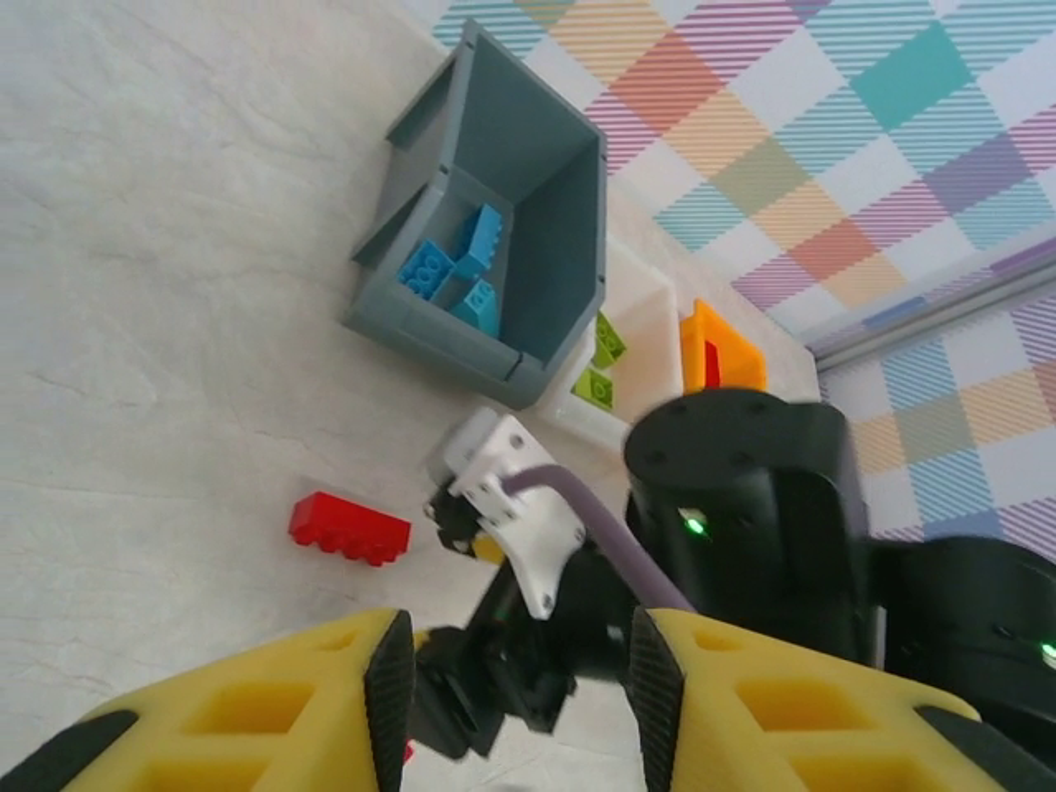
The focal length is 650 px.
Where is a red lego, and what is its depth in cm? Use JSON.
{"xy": [324, 520], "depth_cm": 36.1}
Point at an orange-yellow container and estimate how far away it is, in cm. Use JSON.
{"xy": [743, 363], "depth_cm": 70.0}
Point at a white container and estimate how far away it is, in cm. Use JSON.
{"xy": [639, 309], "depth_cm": 63.3}
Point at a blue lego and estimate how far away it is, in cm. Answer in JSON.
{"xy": [426, 271], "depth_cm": 48.7}
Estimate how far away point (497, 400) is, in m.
0.486
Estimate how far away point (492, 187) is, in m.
0.611
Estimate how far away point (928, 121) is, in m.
0.693
